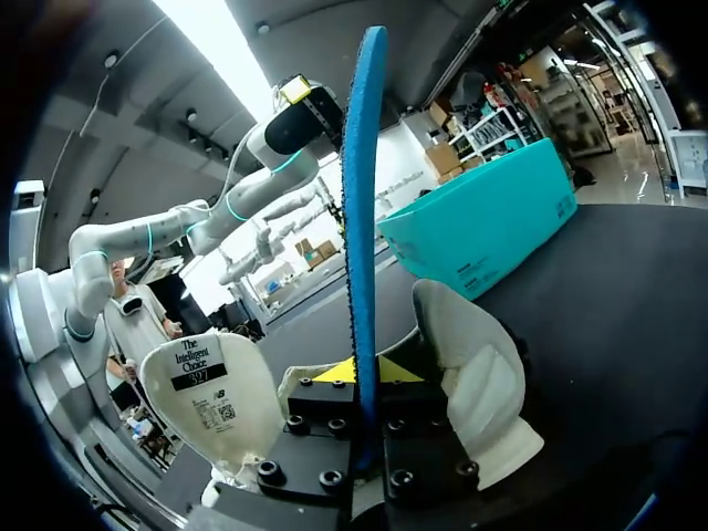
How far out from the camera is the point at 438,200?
0.835 ft

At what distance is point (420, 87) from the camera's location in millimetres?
3366

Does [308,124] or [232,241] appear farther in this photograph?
[232,241]

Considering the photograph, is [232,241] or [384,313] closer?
[384,313]

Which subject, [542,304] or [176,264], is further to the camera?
[176,264]

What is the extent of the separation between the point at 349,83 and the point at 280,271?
12.967 feet

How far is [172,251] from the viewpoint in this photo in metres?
4.009

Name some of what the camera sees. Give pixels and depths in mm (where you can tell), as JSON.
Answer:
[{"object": "black foam insole", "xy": [362, 221], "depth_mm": 69}, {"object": "long ceiling lamp", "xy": [222, 38]}]

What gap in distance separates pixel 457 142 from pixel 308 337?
465.6 centimetres

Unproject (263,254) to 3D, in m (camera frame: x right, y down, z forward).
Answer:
(-0.786, -0.131, 1.604)

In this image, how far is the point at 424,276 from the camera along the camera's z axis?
41.7cm

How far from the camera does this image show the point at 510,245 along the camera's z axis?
0.901 ft

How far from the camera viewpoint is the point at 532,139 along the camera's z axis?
6.463 feet

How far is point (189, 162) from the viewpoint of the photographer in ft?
6.994

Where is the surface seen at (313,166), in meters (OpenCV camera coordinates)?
(-0.124, -0.235, 0.467)

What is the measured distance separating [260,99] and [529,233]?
2335mm

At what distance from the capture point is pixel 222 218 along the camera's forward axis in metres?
0.515

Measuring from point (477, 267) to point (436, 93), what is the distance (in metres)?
5.042
